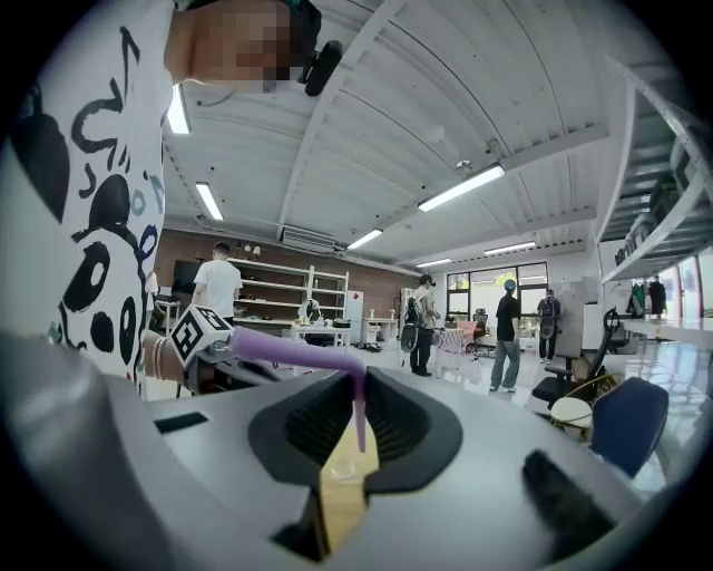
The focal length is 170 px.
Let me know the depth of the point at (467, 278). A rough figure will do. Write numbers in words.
seventeen feet

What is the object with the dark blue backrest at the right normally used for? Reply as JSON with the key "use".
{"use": "sitting on"}

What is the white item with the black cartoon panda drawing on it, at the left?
A T-shirt

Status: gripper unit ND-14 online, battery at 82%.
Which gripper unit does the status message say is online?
The gripper unit that is online is ND-14.

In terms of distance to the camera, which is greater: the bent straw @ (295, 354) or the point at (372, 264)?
the point at (372, 264)

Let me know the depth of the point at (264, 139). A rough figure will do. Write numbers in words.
five feet

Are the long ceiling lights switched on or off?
The ceiling lights are switched on.

